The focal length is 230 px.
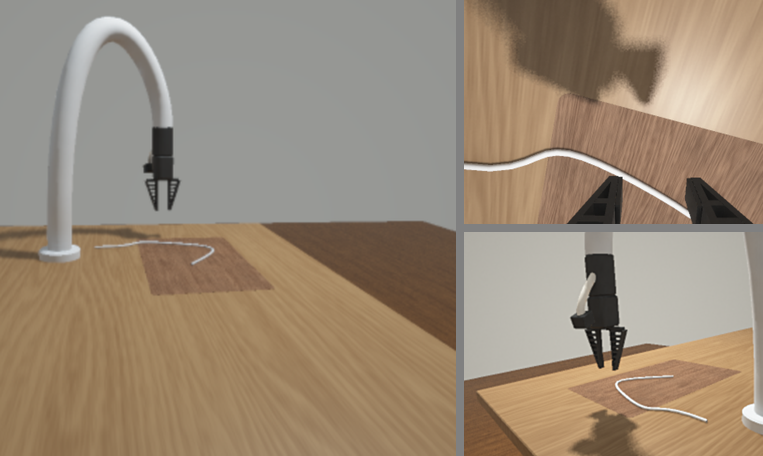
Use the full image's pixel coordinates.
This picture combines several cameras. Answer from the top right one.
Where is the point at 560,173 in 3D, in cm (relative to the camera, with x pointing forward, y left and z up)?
(20.8, 4.5, -5.3)

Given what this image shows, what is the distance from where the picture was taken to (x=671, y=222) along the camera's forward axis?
0.708ft

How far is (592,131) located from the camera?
0.633 ft

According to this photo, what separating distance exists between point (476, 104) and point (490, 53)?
43mm

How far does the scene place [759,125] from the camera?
0.179m

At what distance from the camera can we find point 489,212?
9.00 inches

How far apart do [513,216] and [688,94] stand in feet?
0.641

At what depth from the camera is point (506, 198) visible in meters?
0.222

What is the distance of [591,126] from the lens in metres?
0.192

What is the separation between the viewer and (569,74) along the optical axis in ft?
0.592

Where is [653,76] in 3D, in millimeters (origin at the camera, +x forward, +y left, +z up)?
(175, -31, 26)

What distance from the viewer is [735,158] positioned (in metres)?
0.189

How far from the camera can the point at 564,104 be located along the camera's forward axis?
0.616 ft

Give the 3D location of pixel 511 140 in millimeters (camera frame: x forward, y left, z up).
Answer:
(202, 83, -24)
